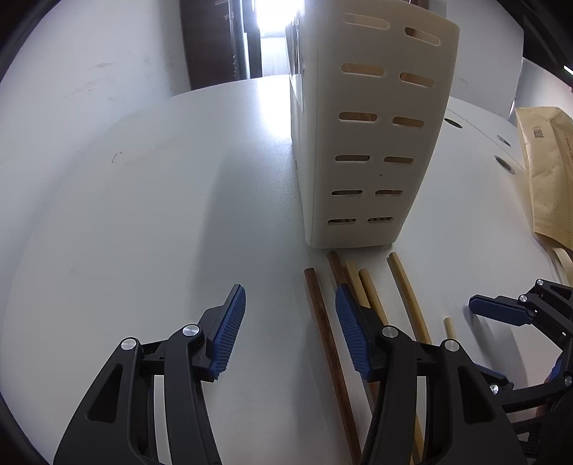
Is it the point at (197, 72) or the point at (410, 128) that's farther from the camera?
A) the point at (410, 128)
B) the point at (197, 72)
B
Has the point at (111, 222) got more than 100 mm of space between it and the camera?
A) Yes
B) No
A
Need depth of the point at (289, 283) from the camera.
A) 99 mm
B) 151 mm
B
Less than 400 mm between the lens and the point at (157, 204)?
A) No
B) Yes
B
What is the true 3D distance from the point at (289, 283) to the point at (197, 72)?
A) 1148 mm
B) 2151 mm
B
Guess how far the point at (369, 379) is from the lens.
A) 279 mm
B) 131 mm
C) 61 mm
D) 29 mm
C
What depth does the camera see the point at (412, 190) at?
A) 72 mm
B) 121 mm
B
